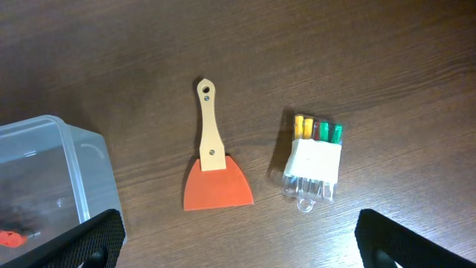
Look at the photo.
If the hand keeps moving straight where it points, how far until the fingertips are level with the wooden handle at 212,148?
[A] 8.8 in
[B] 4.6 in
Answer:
A
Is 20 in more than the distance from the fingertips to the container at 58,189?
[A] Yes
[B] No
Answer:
A
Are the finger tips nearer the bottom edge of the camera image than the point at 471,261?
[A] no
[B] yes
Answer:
A
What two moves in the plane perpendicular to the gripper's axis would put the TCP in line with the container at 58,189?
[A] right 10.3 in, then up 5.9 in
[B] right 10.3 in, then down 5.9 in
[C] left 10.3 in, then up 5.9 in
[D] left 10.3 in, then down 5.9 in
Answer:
D
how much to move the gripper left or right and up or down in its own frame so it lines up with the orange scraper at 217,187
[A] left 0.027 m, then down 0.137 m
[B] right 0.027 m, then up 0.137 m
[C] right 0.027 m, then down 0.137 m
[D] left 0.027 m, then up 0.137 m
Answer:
A
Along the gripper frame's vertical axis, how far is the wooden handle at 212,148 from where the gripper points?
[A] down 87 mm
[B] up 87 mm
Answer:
A
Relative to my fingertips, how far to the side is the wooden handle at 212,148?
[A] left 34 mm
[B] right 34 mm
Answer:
A
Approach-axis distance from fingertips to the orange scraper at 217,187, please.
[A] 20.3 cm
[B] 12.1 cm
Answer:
A
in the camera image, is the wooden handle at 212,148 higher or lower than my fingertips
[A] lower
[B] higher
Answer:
B
